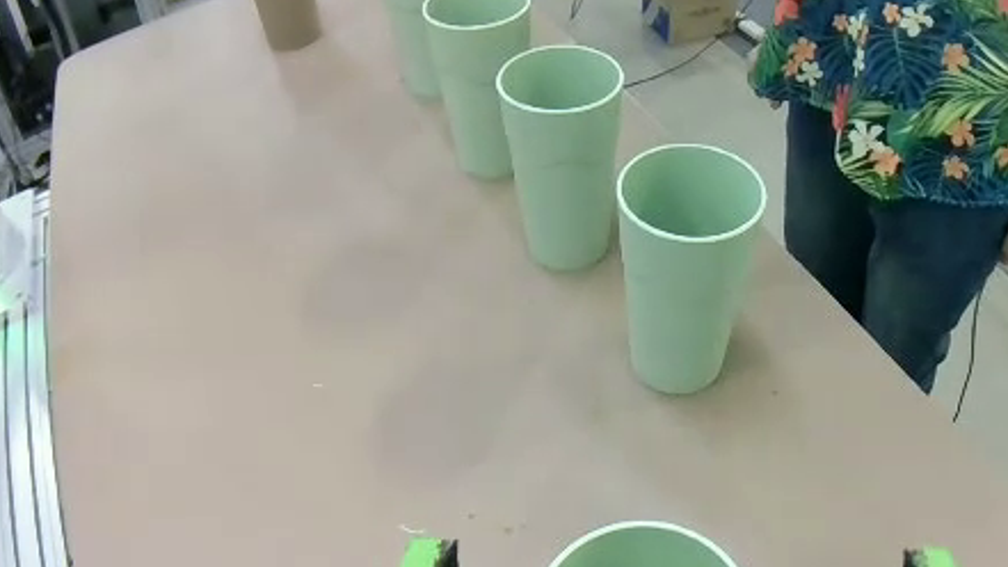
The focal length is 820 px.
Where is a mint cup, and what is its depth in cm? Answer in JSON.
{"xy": [474, 58], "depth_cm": 62.1}
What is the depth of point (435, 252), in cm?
66.6
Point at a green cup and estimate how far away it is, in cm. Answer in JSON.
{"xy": [693, 200], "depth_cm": 52.3}
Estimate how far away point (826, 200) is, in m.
1.01
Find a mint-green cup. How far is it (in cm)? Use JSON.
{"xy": [565, 229], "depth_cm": 61.8}
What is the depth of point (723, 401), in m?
0.57
